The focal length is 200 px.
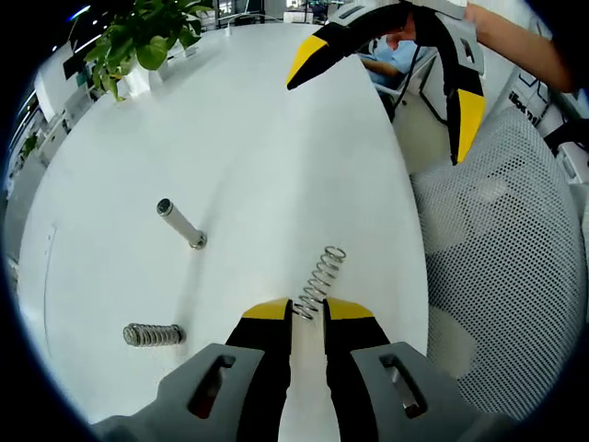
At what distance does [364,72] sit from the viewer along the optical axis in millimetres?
356

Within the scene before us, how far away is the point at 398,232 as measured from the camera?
16.2 cm

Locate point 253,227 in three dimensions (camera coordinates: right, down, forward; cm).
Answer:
(-4.0, 1.0, 15.5)

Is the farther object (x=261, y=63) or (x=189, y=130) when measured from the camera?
(x=261, y=63)

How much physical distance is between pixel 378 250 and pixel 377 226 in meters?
0.02

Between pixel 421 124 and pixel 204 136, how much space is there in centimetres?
237.7

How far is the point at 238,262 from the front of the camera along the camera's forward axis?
14.0 cm

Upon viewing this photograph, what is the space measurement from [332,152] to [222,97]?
0.21 m

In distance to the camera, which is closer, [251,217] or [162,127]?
[251,217]

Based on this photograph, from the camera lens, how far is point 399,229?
0.16 meters

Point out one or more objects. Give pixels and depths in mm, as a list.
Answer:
- loose spring [319,281]: 136 mm

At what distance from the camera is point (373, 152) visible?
0.684ft

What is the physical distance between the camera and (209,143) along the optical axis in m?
0.20

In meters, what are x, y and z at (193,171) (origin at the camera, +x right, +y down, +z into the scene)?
(-0.115, -0.046, 0.178)

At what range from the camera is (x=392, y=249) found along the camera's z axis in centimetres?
15.4

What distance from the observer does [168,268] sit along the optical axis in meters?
0.13

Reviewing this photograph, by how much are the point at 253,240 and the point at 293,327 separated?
7.3 cm

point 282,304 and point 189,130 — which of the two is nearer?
point 282,304
